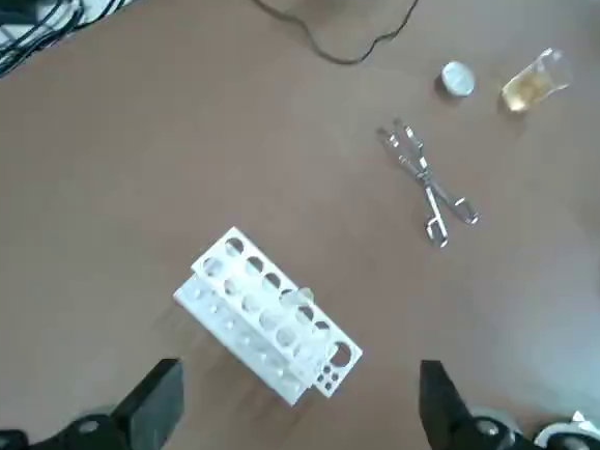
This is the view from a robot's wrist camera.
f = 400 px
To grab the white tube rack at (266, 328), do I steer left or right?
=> left
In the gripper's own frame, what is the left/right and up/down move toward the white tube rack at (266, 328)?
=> 6.5 cm left, 9.5 cm down
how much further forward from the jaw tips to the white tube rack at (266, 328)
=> 29.8 cm
